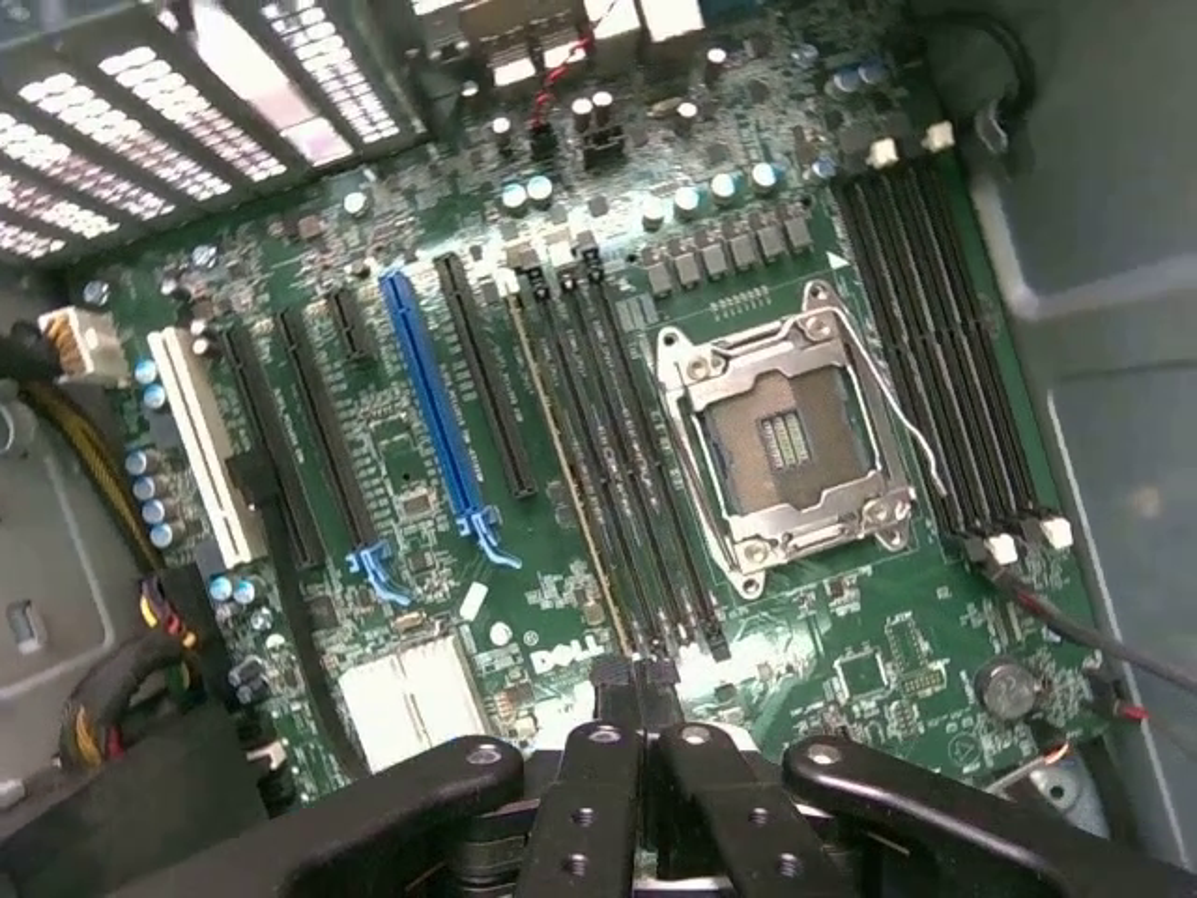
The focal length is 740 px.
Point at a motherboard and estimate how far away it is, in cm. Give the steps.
Position in the image: (633, 369)
Opposite edges: (206, 584), (1013, 349)
Size in pixels = √((1013 - 206)² + (584 - 349)²) = 841 px
True size ≈ 30.6 cm
Depth = focal length · true size / size in pixels = 740 · 30.6 / 841 = 26.9 cm
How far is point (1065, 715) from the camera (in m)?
0.274
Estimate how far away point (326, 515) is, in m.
0.270
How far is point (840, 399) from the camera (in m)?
0.265
